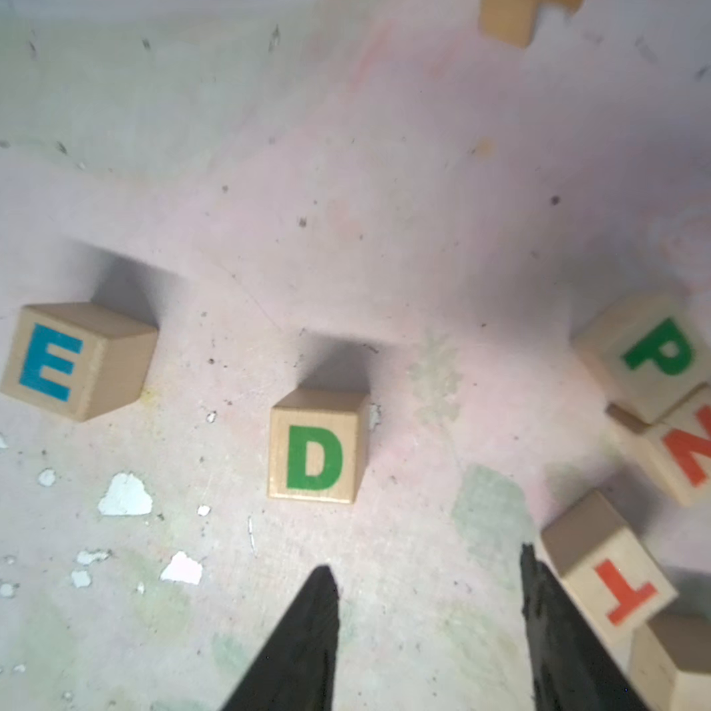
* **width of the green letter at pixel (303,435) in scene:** 1.8 cm
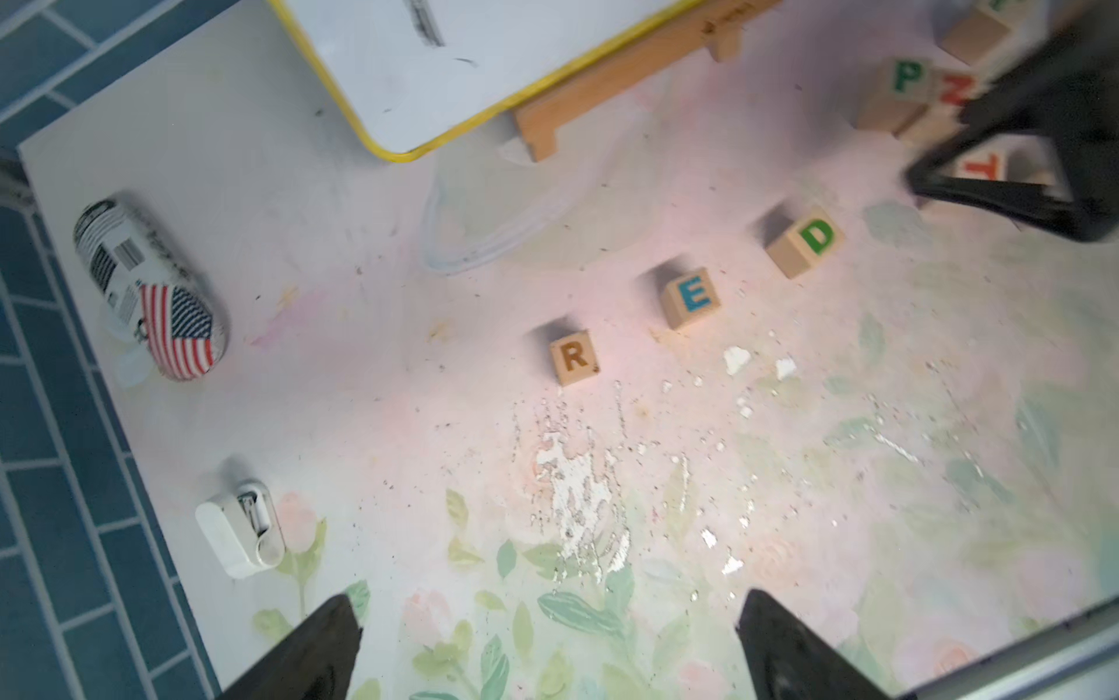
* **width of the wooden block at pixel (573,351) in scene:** 2.9 cm
